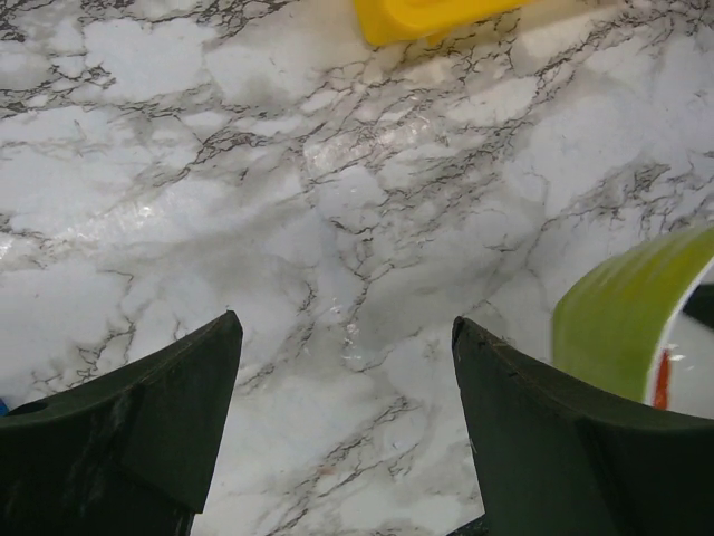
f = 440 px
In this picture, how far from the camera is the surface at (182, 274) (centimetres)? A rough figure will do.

Approximately 25 cm.

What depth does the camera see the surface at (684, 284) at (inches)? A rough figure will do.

Approximately 6 in.

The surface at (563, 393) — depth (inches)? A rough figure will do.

Approximately 3 in.

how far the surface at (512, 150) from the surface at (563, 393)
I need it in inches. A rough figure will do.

Approximately 10 in.

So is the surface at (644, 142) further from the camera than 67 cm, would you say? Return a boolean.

False

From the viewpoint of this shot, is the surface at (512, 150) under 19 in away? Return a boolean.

True

